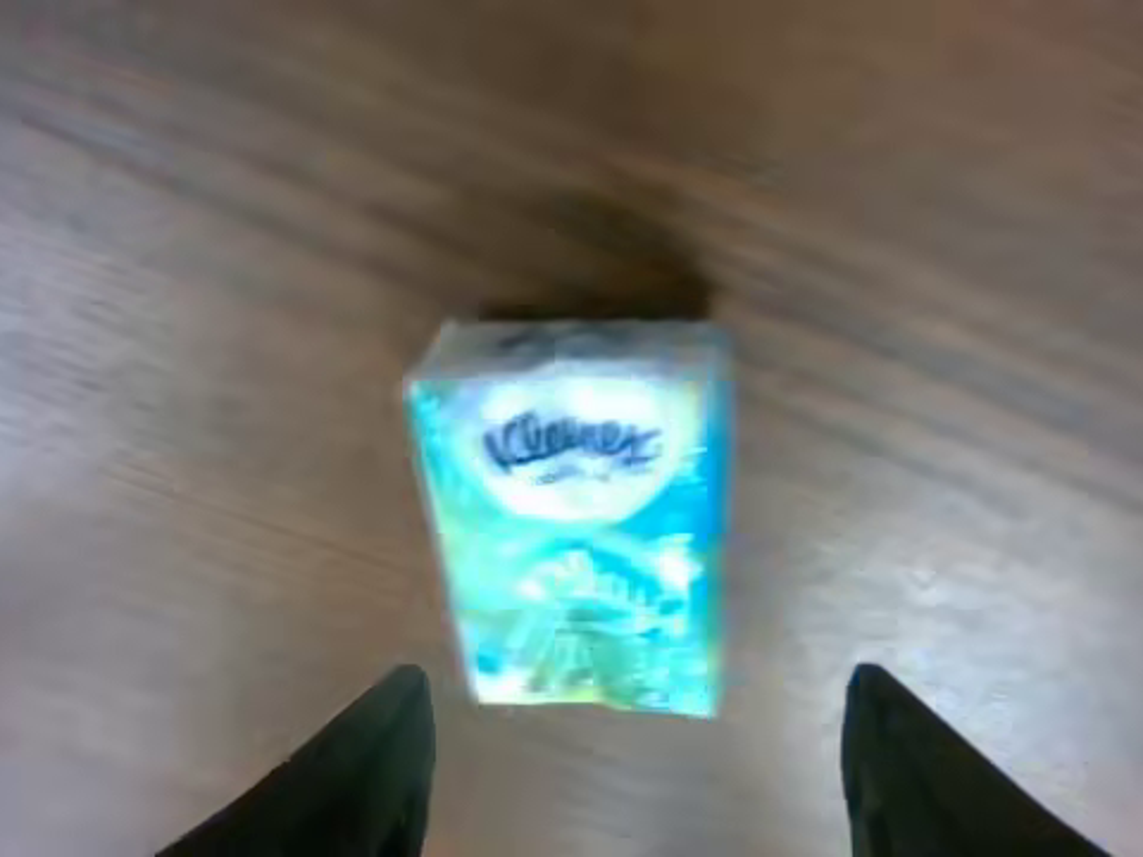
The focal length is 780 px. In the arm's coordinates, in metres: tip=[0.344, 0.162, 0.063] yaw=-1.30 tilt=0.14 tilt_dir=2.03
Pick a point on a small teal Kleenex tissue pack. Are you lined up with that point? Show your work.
Small teal Kleenex tissue pack: at (572, 517)
Spot straight below the gripper: (660, 512)
Error right in the image ≈ -0.016 m
Error up in the image ≈ -0.002 m
Image right, in the arm's axes = (cos(yaw), sin(yaw)) = (cos(-1.30), sin(-1.30)) = (0.267, -0.964)
Image up, in the arm's axes = (-sin(yaw), cos(yaw)) = (0.964, 0.267)
Move = error right × image right + error up × image up = -0.016 × (0.267, -0.964) + (-0.002) × (0.964, 0.267) = (-0.006, 0.015) m
Goal = tip + move = (0.344, 0.162) + (-0.006, 0.015) = (0.338, 0.177) m
Distance to move = √((-0.006)² + 0.015²) = 0.016 m
Lined up (within 0.02 m)? 0.016 < 0.02, so yes
